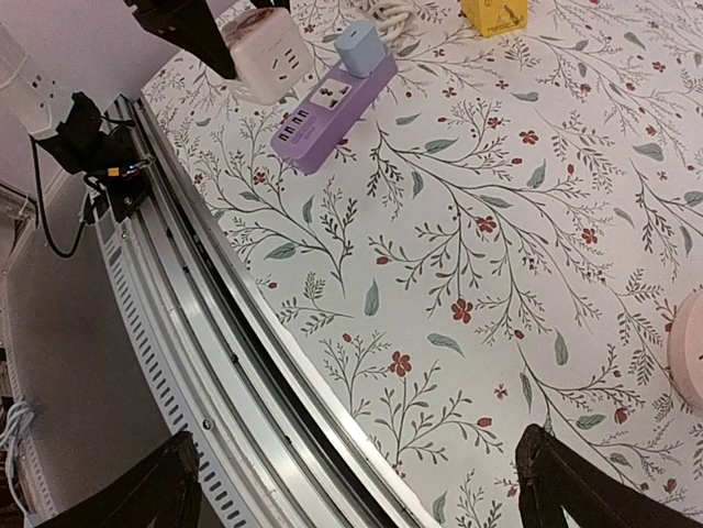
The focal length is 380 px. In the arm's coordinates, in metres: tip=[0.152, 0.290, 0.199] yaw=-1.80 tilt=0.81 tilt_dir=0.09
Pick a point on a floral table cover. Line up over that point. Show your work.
Floral table cover: at (481, 270)
Spot straight below the gripper: (437, 406)
Error right in the image ≈ 0.043 m
Error up in the image ≈ 0.102 m
Image right, in the arm's axes = (cos(yaw), sin(yaw)) = (cos(-1.80), sin(-1.80)) = (-0.227, -0.974)
Image up, in the arm's axes = (-sin(yaw), cos(yaw)) = (0.974, -0.227)
Move = error right * image right + error up * image up = 0.043 * (-0.227, -0.974) + 0.102 * (0.974, -0.227) = (0.090, -0.065) m
Goal = tip + move = (0.152, 0.290) + (0.090, -0.065) = (0.242, 0.225) m
Distance to move = sqrt(0.090^2 + (-0.065)^2) = 0.111 m
Lined up to begin with (within 0.02 m)? 0.111 >= 0.02, so no
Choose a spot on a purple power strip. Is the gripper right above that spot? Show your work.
Purple power strip: at (311, 132)
Spot straight below the gripper: (437, 406)
Error right in the image ≈ -0.090 m
Error up in the image ≈ 0.246 m
Image right, in the arm's axes = (cos(yaw), sin(yaw)) = (cos(-1.80), sin(-1.80)) = (-0.227, -0.974)
Image up, in the arm's axes = (-sin(yaw), cos(yaw)) = (0.974, -0.227)
Move = error right * image right + error up * image up = -0.090 * (-0.227, -0.974) + 0.246 * (0.974, -0.227) = (0.260, 0.032) m
Goal = tip + move = (0.152, 0.290) + (0.260, 0.032) = (0.412, 0.322) m
Distance to move = sqrt(0.260^2 + 0.032^2) = 0.262 m
Lined up (within 0.02 m)? 0.262 >= 0.02, so no
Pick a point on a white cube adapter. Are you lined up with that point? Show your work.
White cube adapter: at (265, 41)
Spot straight below the gripper: (437, 406)
Error right in the image ≈ -0.071 m
Error up in the image ≈ 0.237 m
Image right, in the arm's axes = (cos(yaw), sin(yaw)) = (cos(-1.80), sin(-1.80)) = (-0.227, -0.974)
Image up, in the arm's axes = (-sin(yaw), cos(yaw)) = (0.974, -0.227)
Move = error right * image right + error up * image up = -0.071 * (-0.227, -0.974) + 0.237 * (0.974, -0.227) = (0.247, 0.015) m
Goal = tip + move = (0.152, 0.290) + (0.247, 0.015) = (0.399, 0.305) m
Distance to move = sqrt(0.247^2 + 0.015^2) = 0.247 m
Lined up (within 0.02 m)? 0.247 >= 0.02, so no
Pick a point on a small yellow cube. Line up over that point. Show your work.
Small yellow cube: at (494, 17)
Spot straight below the gripper: (437, 406)
Error right in the image ≈ 0.113 m
Error up in the image ≈ 0.367 m
Image right, in the arm's axes = (cos(yaw), sin(yaw)) = (cos(-1.80), sin(-1.80)) = (-0.227, -0.974)
Image up, in the arm's axes = (-sin(yaw), cos(yaw)) = (0.974, -0.227)
Move = error right * image right + error up * image up = 0.113 * (-0.227, -0.974) + 0.367 * (0.974, -0.227) = (0.332, -0.193) m
Goal = tip + move = (0.152, 0.290) + (0.332, -0.193) = (0.484, 0.097) m
Distance to move = sqrt(0.332^2 + (-0.193)^2) = 0.384 m
Lined up to begin with (within 0.02 m)? 0.384 >= 0.02, so no
